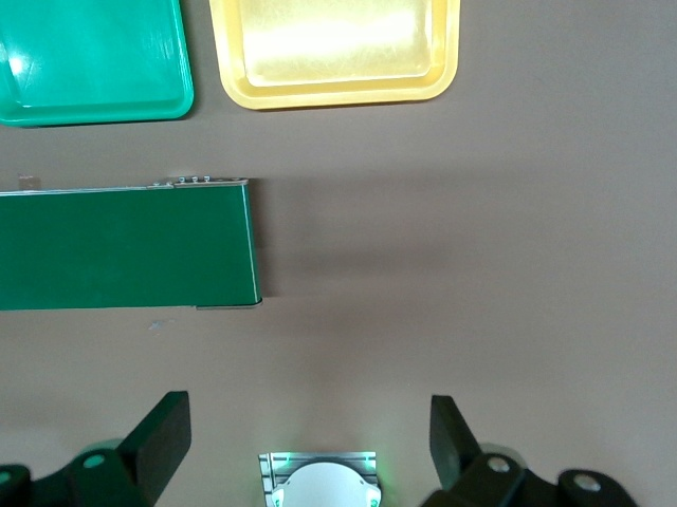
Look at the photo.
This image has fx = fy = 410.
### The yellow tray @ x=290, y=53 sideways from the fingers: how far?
left by 4 cm

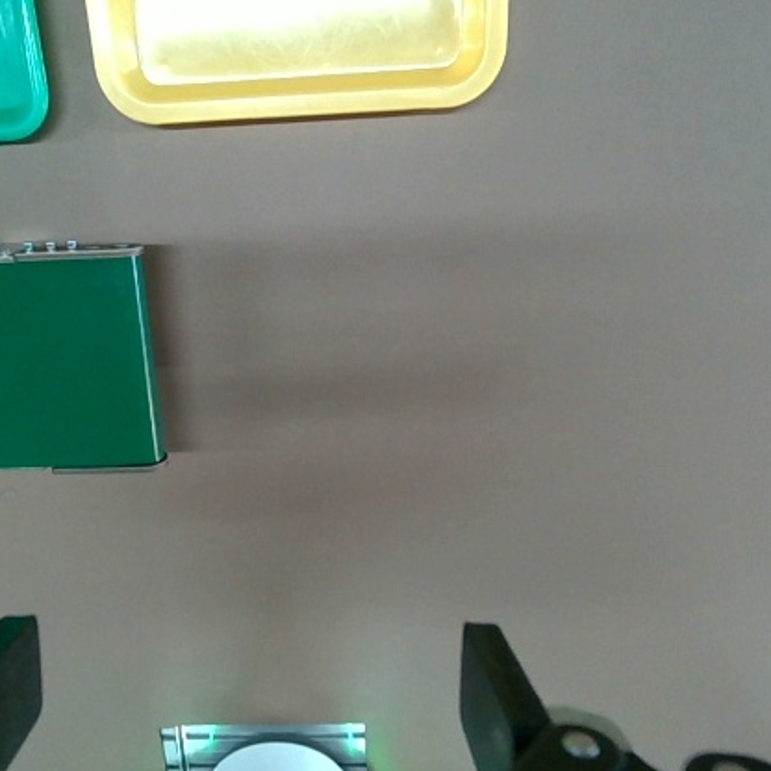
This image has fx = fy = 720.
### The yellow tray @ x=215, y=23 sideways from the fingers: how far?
left by 5 cm

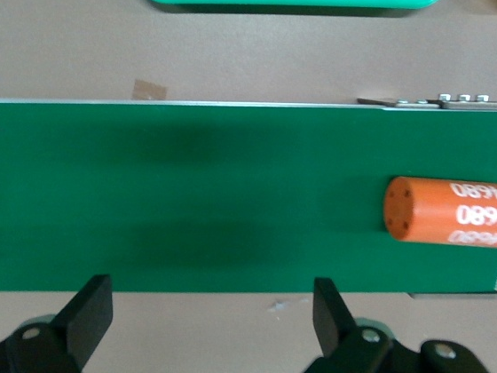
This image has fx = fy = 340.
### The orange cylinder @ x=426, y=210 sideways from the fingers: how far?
right by 13 cm

